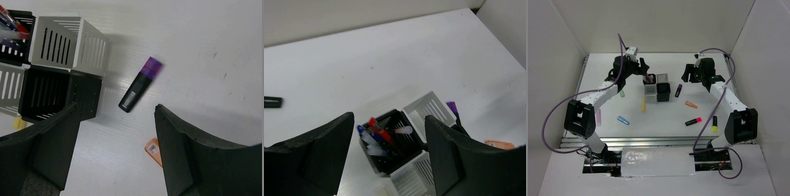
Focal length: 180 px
fingertips to the purple highlighter at pixel (139,85), forward component along the gripper's axis only in metres?

0.117 metres

The purple highlighter at pixel (139,85), left or right of the fingertips, and how much in metres?

right: 0.031 metres

